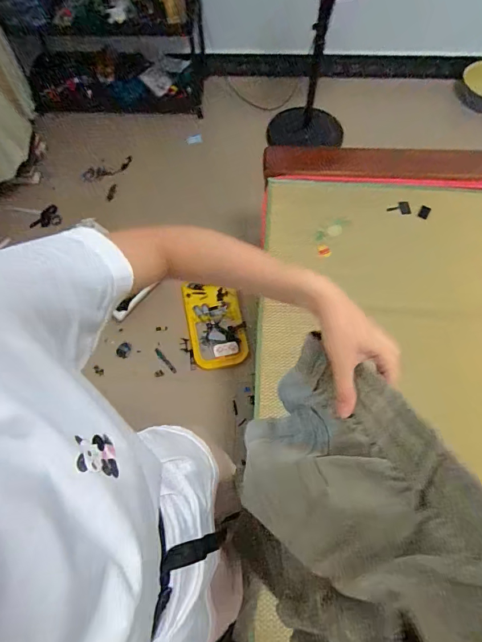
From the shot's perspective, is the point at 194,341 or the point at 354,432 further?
the point at 194,341

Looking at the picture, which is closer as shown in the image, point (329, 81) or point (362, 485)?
point (362, 485)

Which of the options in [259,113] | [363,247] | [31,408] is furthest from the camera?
[259,113]

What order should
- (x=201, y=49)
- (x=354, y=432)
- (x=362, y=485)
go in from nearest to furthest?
(x=362, y=485), (x=354, y=432), (x=201, y=49)

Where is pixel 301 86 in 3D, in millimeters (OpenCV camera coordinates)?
(294, -1141, 1873)

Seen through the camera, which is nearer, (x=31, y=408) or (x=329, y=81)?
(x=31, y=408)

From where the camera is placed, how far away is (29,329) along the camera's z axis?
26.2 cm

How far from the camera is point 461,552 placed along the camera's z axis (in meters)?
0.233

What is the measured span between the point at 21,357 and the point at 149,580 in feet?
0.675

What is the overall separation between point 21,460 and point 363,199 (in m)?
1.242

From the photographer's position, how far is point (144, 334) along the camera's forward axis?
151.0 centimetres

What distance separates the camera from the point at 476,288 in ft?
3.585

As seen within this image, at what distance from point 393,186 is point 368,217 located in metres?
0.139

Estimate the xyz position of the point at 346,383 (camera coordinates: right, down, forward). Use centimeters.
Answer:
(9.9, 5.8, 36.1)

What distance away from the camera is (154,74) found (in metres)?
1.833

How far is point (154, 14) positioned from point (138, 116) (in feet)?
1.659

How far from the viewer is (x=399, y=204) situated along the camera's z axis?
1.235m

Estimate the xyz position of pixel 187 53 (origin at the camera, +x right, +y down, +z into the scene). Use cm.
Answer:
(-26.3, -130.5, 188.3)

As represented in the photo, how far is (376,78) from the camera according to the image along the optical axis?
6.940ft

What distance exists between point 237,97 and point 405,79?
3.217 ft

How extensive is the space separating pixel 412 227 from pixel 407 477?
109.8 cm

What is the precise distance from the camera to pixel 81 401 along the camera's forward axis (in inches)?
11.56

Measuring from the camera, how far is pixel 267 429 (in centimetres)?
54.0
